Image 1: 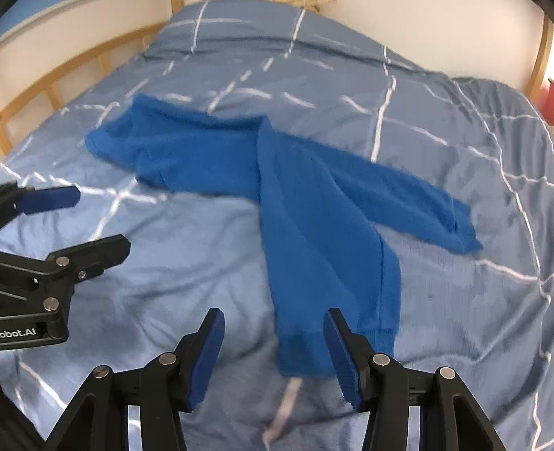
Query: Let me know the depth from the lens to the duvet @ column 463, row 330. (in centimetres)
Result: 16.3
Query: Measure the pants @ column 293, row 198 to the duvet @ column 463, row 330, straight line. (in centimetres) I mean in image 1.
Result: 22.5
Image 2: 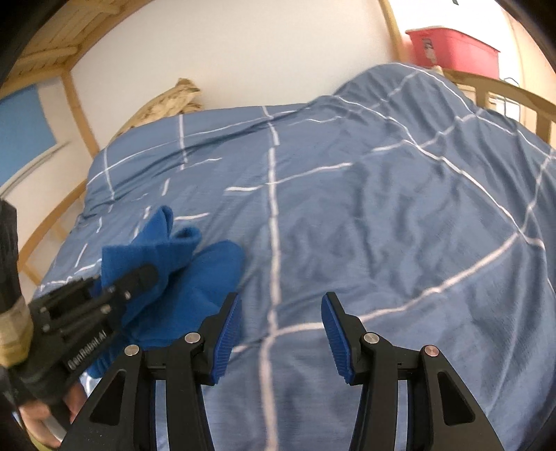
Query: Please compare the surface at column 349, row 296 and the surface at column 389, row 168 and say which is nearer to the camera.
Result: surface at column 349, row 296
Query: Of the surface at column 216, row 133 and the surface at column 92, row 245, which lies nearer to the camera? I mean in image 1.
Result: surface at column 92, row 245
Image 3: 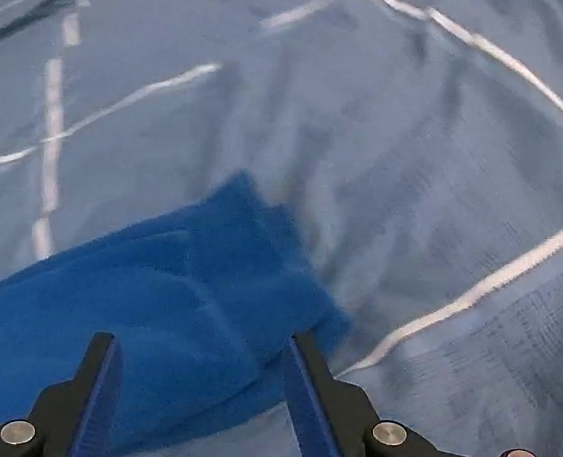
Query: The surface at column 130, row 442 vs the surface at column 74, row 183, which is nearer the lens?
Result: surface at column 130, row 442
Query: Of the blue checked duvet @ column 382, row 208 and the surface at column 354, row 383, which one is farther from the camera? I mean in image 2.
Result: blue checked duvet @ column 382, row 208
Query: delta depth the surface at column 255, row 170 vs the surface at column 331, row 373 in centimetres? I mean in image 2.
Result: 26.7
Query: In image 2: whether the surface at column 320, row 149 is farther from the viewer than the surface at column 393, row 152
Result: Yep
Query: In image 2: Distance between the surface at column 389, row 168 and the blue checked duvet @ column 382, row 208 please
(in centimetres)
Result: 10.9
